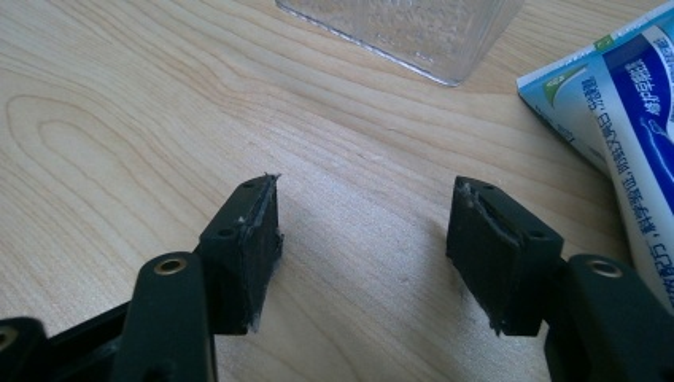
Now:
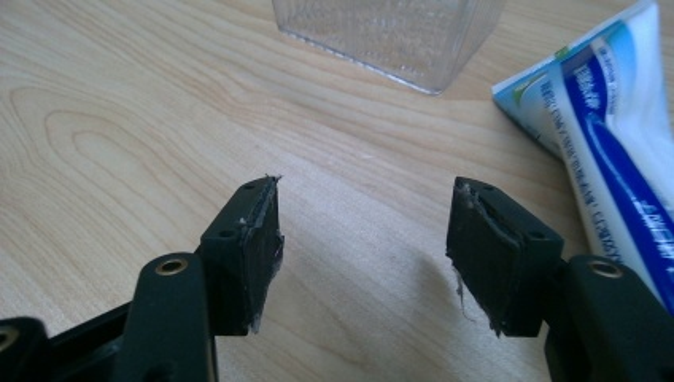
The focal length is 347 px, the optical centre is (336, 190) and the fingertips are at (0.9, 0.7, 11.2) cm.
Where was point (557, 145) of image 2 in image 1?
[598, 153]
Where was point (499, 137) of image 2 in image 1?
[526, 138]
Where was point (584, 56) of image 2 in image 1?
[634, 48]
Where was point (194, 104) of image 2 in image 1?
[180, 91]
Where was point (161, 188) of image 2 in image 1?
[140, 191]
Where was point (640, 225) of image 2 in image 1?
out of view
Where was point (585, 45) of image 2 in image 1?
[635, 35]
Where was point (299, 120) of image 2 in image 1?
[299, 113]
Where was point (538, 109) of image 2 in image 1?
[578, 109]
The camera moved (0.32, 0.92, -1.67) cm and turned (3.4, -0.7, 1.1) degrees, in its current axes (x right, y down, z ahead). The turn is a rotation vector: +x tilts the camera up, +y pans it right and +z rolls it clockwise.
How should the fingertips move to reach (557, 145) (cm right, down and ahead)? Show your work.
Match in image 1: (598, 153)
Lens distortion: small
With the camera's turn undone = (598, 153) rotated by (-3.4, 0.7, -1.1) degrees = (603, 168)
Disparity in x = 603 − 557 = 46 px
Pixels from centre = 603 − 336 = 267 px
Depth = (focal length × move right − pixels from centre × move ahead) ÷ disparity = (347 × 0.32 − 267 × (-1.67)) ÷ 46 = (111.04 − (-445.89)) ÷ 46 = 556.93 ÷ 46 = 12.1 cm
Right of the camera = (x − centre x) × depth ÷ focal length = (557 − 336) × 12.1 ÷ 347 = 7.7 cm
Down from the camera = (y − centre y) × depth ÷ focal length = (145 − 190) × 12.1 ÷ 347 = -1.6 cm
From the fingertips = (right, down, depth) − fingertips = (7.7, -1.6, 12.1) − (0.9, 0.7, 11.2) = (6.8, -2.3, 0.9) cm
If I closed now, would that point be between the fingertips? no
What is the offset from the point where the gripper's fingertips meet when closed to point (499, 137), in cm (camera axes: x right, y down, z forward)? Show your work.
Match in image 1: (526, 138)
Lens distortion: small
With the camera's turn undone = (526, 138) rotated by (-3.4, 0.7, -1.1) degrees = (529, 155)
Disparity in x = 529 − 499 = 30 px
Pixels from centre = 529 − 336 = 193 px
Depth = (focal length × move right − pixels from centre × move ahead) ÷ disparity = (347 × 0.32 − 193 × (-1.67)) ÷ 30 = (111.04 − (-322.31)) ÷ 30 = 433.35 ÷ 30 = 14.4 cm
Right of the camera = (x − centre x) × depth ÷ focal length = (499 − 336) × 14.4 ÷ 347 = 6.8 cm
Down from the camera = (y − centre y) × depth ÷ focal length = (137 − 190) × 14.4 ÷ 347 = -2.2 cm
From the fingertips = (right, down, depth) − fingertips = (6.8, -2.2, 14.4) − (0.9, 0.7, 11.2) = (5.9, -2.9, 3.2) cm
If I closed now, would that point be between the fingertips? no
